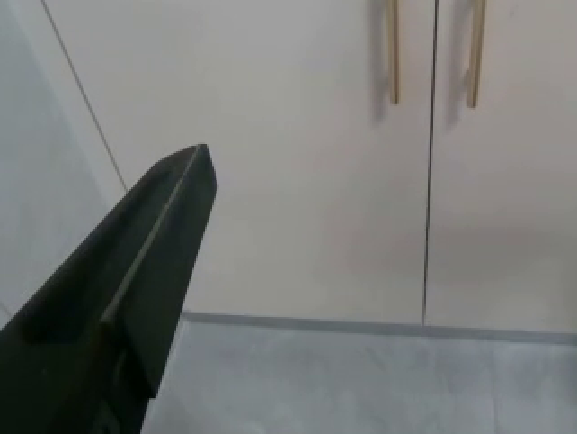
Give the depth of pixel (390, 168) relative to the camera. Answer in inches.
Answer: 27.0 in
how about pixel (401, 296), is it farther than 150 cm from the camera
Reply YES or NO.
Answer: NO
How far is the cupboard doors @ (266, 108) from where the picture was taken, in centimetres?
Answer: 65.7 cm
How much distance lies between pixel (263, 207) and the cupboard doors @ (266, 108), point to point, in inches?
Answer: 6.4 in
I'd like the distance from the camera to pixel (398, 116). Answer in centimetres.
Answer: 62.8 cm
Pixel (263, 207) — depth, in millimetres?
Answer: 779 mm
